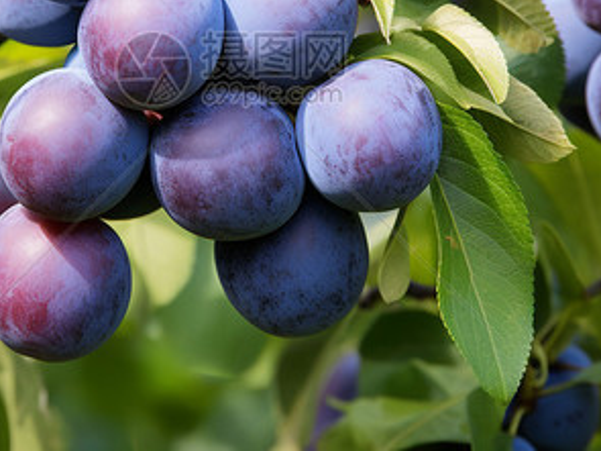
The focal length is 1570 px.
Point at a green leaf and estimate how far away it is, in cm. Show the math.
Position in the image: (483, 256)
Endpoints: (461, 111), (504, 401)
Size in the image = √((504 − 461)² + (401 − 111)²) = 293 px
Actual size ≈ 7.5 cm
Depth = focal length × actual size ÷ size in the image = 1570 × 7.5 ÷ 293 = 40.2 cm
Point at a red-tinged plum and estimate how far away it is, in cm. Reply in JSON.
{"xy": [51, 284], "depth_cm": 40.8}
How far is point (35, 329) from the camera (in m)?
0.410
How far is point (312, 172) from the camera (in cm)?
39.5
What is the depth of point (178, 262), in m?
0.554
